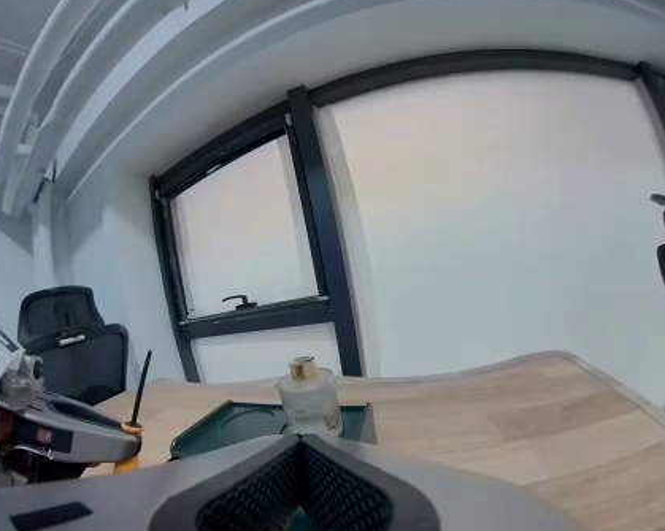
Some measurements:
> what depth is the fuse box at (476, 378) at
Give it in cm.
This photo doesn't show any fuse box.
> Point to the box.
(254, 425)
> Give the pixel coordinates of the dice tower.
I can't tell, because I don't see any dice tower.
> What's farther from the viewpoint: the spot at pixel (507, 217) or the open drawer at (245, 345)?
I can't find the open drawer in this picture.
